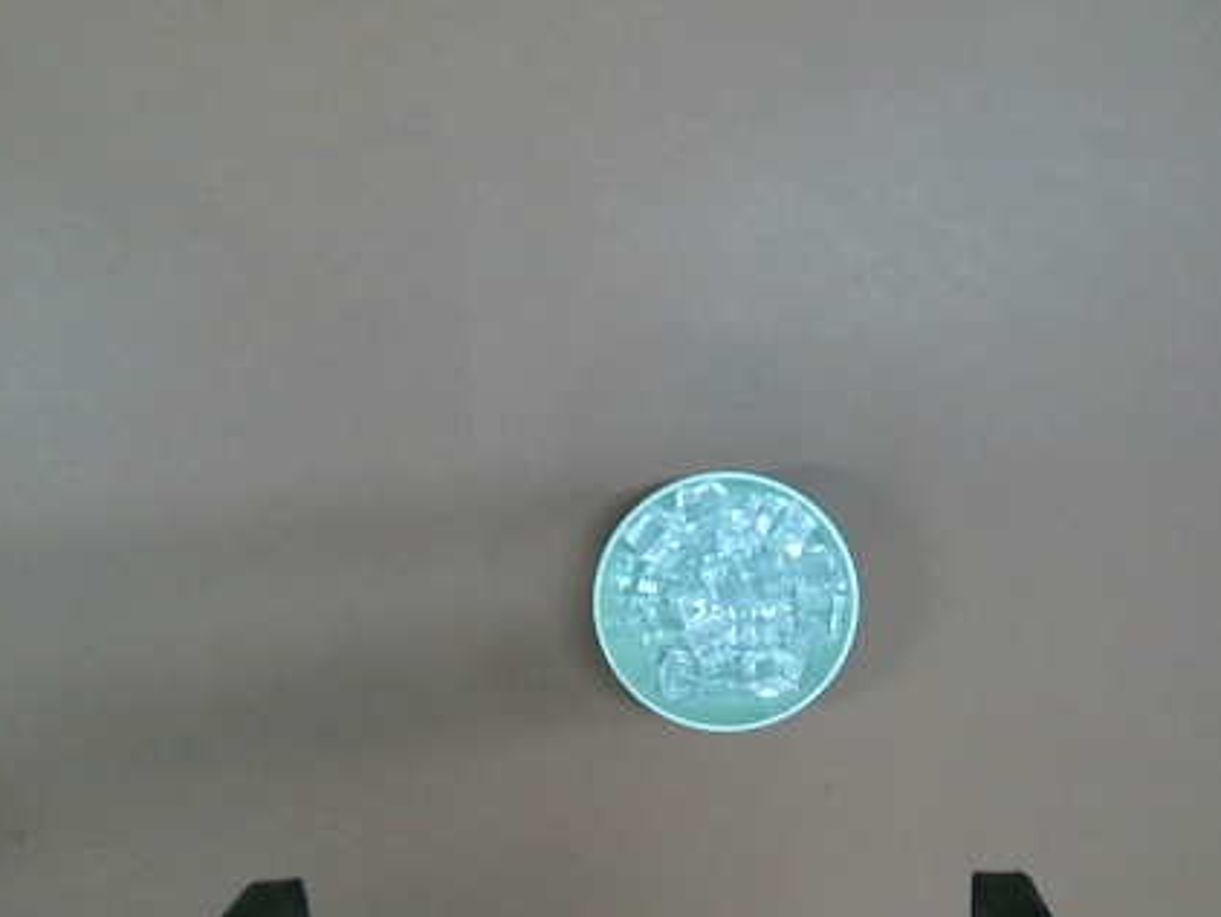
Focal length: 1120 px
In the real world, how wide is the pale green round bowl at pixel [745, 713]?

13.5 cm

